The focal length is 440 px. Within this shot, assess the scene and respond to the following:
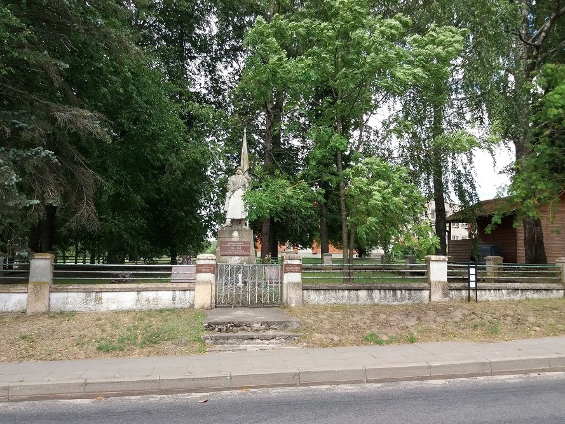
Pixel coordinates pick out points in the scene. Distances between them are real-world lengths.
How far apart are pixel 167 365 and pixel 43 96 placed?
8026mm

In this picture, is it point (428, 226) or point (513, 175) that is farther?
point (513, 175)

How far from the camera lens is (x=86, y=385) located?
20.5 ft

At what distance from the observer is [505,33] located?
52.1 ft

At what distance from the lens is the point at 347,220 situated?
12.5 metres

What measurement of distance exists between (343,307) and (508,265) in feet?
20.6

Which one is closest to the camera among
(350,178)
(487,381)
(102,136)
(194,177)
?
(487,381)

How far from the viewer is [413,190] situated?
1164 cm

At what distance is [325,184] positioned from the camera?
23086mm

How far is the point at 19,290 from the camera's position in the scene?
980cm

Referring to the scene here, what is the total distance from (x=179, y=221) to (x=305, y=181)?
42.1 feet

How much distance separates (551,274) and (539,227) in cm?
388

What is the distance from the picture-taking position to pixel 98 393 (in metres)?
6.25

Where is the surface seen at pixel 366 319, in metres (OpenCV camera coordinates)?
(1.89, 2.42, 10.01)

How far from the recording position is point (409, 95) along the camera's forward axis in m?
16.2

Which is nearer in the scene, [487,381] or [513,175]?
[487,381]

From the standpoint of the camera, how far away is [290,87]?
12.8 m

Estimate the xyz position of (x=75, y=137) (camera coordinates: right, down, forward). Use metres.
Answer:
(-6.38, -2.30, 13.70)

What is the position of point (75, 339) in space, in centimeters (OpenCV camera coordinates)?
(-394, 244, 846)

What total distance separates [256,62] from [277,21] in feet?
4.30

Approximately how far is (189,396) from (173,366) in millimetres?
1036

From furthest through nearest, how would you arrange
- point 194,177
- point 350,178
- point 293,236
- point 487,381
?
point 293,236 > point 194,177 > point 350,178 > point 487,381

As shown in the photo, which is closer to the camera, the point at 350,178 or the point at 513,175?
the point at 350,178
